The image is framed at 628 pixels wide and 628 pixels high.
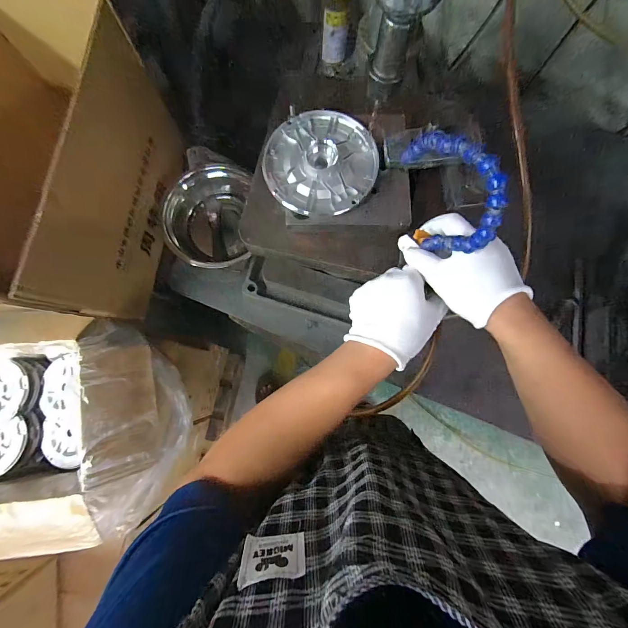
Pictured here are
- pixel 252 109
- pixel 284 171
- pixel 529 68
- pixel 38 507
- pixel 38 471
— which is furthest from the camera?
pixel 529 68

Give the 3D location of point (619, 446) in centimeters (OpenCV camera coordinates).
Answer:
(26.5, 11.5, 27.9)

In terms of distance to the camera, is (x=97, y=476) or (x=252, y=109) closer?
(x=97, y=476)

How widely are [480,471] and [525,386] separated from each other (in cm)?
117.7

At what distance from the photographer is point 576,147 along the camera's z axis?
869mm

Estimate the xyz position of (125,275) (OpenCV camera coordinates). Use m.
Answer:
(-0.358, -0.072, 0.612)

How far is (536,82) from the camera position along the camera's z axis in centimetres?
87.8

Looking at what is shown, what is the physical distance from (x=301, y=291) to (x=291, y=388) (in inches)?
13.61

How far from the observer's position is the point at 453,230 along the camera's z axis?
13.02 inches

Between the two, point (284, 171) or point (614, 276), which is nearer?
point (284, 171)

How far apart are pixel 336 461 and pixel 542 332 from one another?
9.31 inches

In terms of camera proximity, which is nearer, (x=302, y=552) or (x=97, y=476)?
(x=302, y=552)

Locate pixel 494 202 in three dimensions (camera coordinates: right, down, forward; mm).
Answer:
(139, -86, 248)

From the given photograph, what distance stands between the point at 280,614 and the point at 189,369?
821 millimetres

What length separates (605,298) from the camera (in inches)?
26.56

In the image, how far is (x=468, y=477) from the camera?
128.6cm

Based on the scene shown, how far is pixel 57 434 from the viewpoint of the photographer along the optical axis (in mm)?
674

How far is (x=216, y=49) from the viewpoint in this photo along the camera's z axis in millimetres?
675

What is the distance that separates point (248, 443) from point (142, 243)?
0.520 m

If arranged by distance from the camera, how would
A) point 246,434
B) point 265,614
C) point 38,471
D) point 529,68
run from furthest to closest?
1. point 529,68
2. point 38,471
3. point 246,434
4. point 265,614

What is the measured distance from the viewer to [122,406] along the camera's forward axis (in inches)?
22.25

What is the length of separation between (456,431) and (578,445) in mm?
1139

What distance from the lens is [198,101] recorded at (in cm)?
69.7
